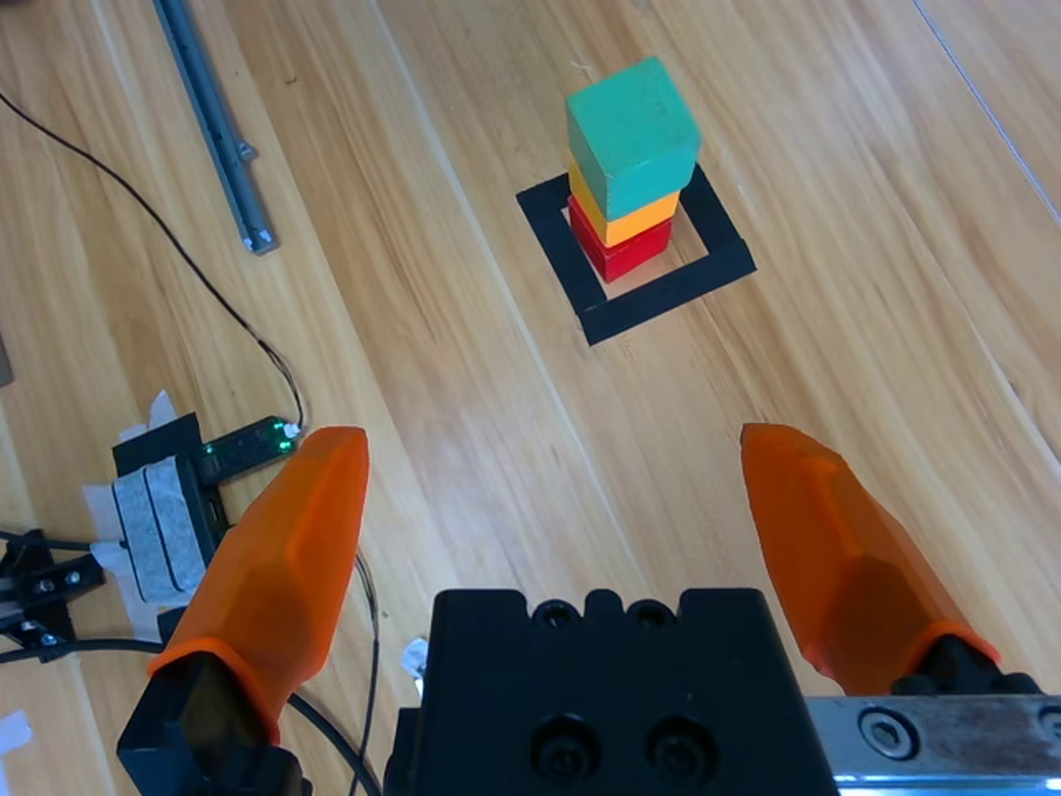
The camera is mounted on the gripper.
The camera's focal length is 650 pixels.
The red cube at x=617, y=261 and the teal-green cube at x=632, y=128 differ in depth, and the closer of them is the teal-green cube.
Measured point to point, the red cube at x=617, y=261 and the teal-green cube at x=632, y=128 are 9.6 cm apart.
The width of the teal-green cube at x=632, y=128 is 4.8 cm.
